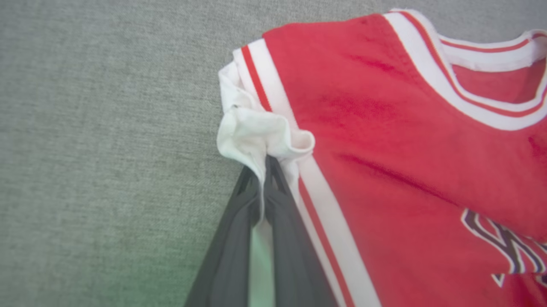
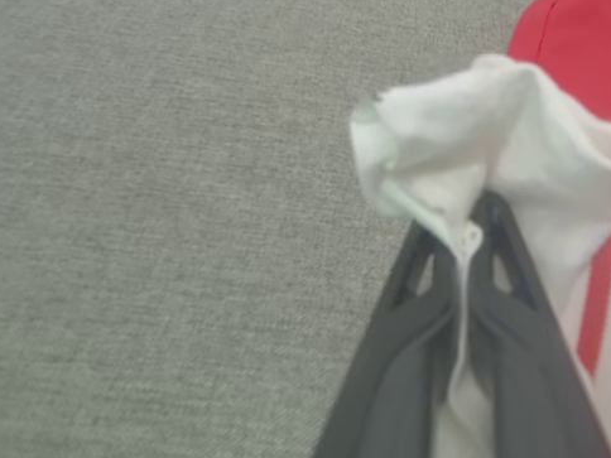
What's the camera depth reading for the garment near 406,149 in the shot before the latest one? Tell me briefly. Close to 10.2 cm.
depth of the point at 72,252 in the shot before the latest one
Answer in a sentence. I'd estimate 8.6 cm.
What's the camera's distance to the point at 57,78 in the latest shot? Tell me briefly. 21.4 cm from the camera.
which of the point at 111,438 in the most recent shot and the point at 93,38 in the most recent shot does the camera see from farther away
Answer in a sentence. That's the point at 93,38 in the most recent shot.
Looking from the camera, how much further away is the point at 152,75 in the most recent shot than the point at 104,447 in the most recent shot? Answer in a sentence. That's about 7.4 cm.
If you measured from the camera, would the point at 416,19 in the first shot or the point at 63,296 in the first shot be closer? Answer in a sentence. The point at 63,296 in the first shot is in front.
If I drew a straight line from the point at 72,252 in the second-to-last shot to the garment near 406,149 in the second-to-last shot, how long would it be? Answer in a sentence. I get 16.2 cm.
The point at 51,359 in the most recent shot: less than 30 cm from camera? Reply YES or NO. YES
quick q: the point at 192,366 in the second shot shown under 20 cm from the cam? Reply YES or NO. YES
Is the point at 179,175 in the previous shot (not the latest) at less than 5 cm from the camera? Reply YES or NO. NO
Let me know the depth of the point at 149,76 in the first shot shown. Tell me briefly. 10.2 cm.
